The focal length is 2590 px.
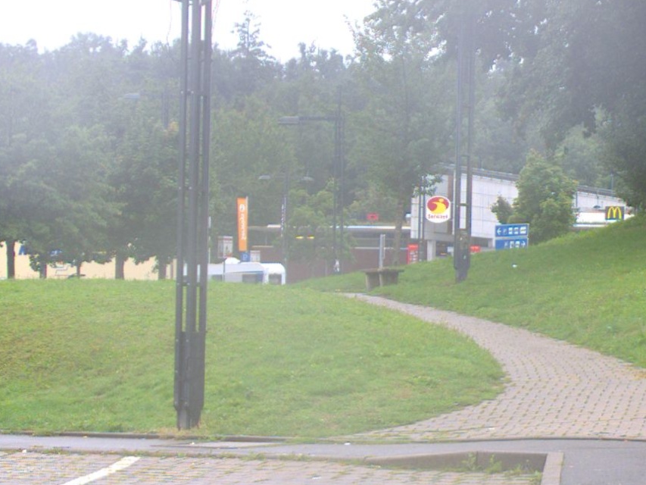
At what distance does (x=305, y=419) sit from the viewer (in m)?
23.7

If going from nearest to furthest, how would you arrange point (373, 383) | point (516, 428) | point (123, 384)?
point (516, 428)
point (373, 383)
point (123, 384)

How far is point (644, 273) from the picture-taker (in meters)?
39.8

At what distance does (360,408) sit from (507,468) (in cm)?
519

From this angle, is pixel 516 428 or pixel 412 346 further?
pixel 412 346

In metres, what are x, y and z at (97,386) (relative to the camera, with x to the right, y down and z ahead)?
(-2.33, 1.47, 26.83)

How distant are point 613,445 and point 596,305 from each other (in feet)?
55.7

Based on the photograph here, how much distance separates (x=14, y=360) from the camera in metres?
28.3

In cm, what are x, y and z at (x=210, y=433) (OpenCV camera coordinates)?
(-100, 168, 2298)

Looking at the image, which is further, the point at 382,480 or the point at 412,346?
the point at 412,346

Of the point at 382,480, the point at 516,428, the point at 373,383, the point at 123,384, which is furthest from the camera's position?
the point at 123,384

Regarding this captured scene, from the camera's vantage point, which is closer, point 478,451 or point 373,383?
point 478,451

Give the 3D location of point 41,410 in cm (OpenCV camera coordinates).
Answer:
(-275, 162, 2535)

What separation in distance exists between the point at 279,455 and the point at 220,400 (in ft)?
10.2

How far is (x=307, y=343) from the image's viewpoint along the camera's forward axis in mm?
27142

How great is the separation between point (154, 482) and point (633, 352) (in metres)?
12.4

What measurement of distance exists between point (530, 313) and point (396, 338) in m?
10.5

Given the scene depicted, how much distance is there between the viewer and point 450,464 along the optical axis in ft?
63.4

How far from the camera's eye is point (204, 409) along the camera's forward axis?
23.2m

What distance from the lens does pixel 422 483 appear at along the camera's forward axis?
18.5 meters

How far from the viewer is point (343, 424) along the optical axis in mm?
22985

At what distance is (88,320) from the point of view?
2926 centimetres

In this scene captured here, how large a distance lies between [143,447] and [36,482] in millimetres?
2103
